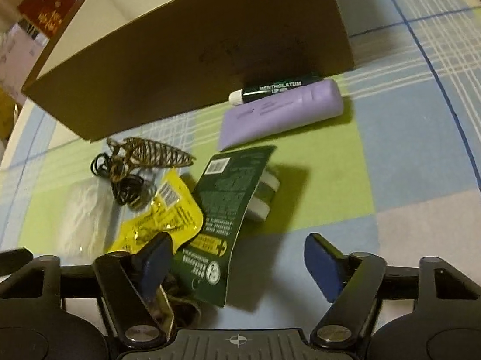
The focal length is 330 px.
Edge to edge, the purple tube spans 3.0 centimetres.
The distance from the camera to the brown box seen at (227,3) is 21.5 centimetres.
